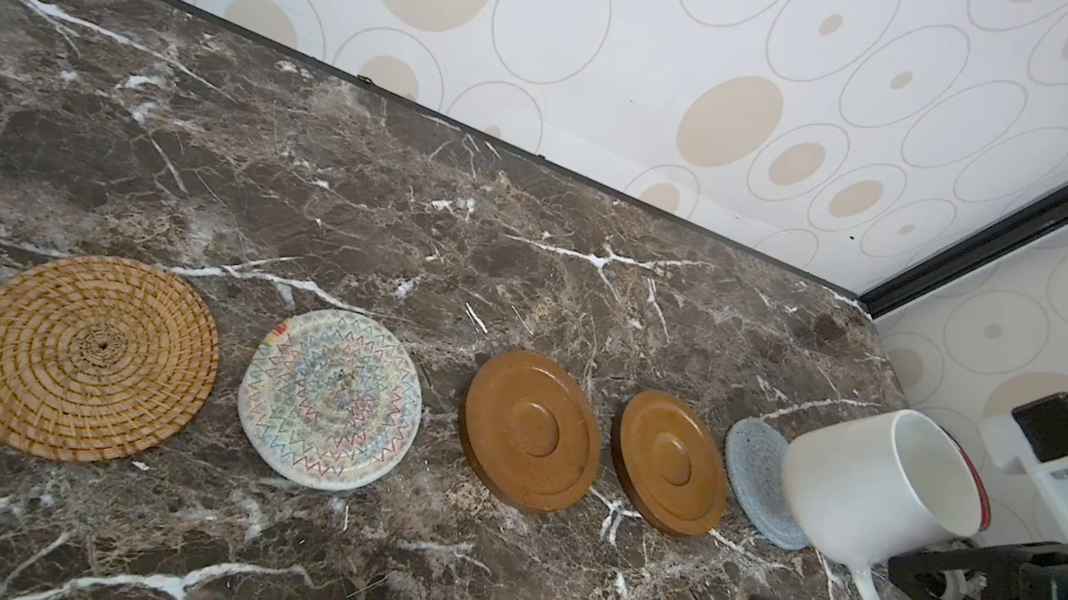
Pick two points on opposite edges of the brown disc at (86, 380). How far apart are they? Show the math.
Physical span ~ 10.4 cm
Opposite edges: (86, 256), (86, 460)
Apparent span = 460 - 256 = 204 px
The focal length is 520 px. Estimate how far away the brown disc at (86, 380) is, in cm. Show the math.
Distance from the camera = focal length * physical span / apparent span = 520 * 10.4 / 204 = 26.5 cm
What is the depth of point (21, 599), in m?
0.21
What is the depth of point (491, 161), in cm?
48.3
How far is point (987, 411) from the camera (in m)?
0.66
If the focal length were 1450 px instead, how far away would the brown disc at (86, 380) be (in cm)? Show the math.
Distance from the camera = focal length * physical span / apparent span = 1450 * 10.4 / 204 = 73.9 cm
